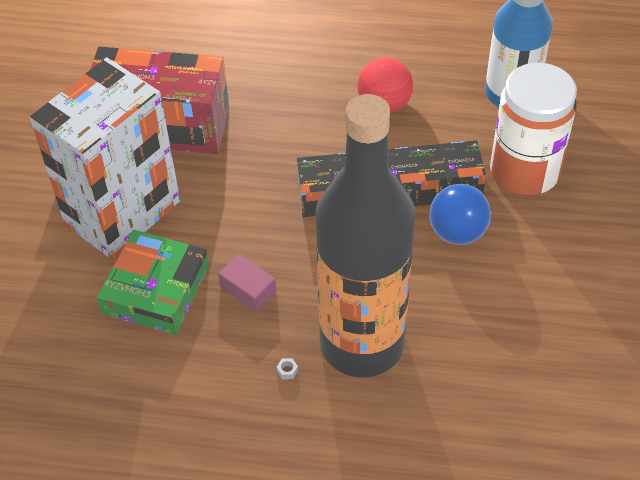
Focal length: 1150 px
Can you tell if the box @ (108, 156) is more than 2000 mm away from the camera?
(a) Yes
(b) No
(b)
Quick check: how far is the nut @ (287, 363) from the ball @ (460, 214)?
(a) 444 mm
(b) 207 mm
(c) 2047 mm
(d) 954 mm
(b)
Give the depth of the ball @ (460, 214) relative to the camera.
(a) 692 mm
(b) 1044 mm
(b)
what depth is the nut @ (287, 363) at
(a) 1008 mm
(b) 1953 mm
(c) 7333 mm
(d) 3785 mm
(a)
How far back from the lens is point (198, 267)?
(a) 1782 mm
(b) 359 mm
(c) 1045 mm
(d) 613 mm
(c)
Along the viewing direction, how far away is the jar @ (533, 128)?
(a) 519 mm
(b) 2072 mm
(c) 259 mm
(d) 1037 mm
(d)
